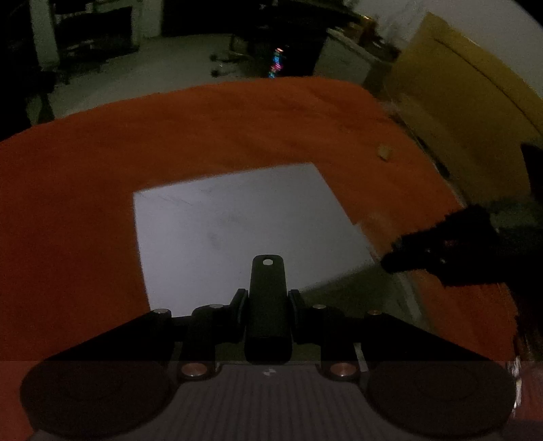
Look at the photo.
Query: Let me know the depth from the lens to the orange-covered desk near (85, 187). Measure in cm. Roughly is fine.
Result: 39 cm
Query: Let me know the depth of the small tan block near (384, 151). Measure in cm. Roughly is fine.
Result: 64 cm
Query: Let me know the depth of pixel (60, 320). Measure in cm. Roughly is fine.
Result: 26 cm
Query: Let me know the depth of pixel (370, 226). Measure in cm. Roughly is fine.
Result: 48 cm
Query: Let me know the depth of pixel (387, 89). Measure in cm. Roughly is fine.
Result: 85 cm
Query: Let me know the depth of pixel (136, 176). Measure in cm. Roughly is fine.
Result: 43 cm
